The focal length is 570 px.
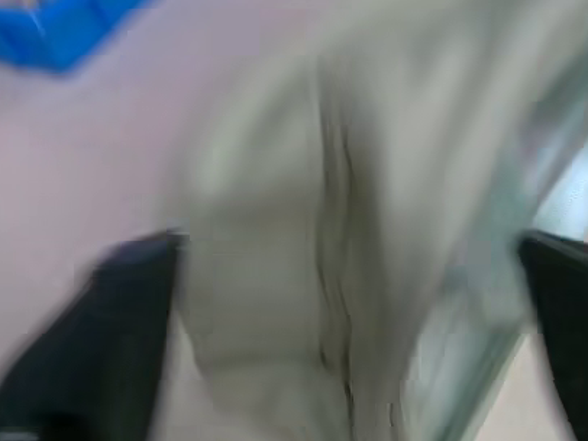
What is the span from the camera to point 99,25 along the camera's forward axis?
1.422ft

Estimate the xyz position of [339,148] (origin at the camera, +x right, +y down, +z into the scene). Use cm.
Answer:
(0.9, -1.4, 11.3)

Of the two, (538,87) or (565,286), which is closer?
(565,286)

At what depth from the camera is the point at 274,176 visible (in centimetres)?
12.5

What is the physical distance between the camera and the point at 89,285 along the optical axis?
0.087 meters

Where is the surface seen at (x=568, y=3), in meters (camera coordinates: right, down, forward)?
(0.060, -0.048, 0.123)

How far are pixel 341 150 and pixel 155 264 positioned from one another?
0.140 ft

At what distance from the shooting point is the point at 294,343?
17.4 centimetres

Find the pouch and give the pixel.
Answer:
[422, 202]

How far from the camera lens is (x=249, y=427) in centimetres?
23.7

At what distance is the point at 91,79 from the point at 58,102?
30 mm

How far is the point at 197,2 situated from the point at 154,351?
44.0 centimetres

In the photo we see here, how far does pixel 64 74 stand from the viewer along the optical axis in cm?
42.5

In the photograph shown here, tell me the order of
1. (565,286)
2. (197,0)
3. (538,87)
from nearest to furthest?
1. (565,286)
2. (538,87)
3. (197,0)

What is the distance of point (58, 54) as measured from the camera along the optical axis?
409mm

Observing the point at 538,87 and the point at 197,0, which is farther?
the point at 197,0

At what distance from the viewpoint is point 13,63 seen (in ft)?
1.423
